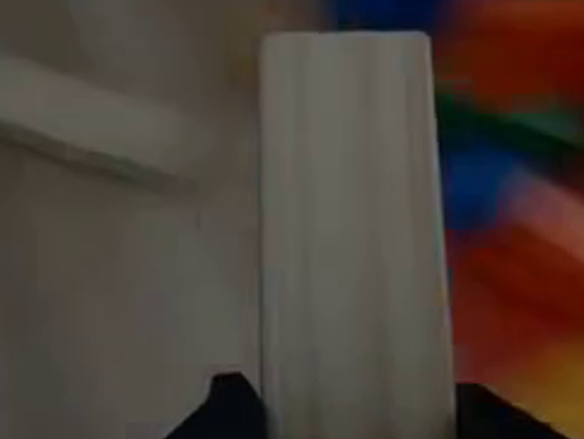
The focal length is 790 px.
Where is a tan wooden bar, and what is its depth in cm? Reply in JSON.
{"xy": [348, 302], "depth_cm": 9.8}
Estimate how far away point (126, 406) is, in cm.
24.9
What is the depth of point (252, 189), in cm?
28.4
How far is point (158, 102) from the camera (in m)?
0.288
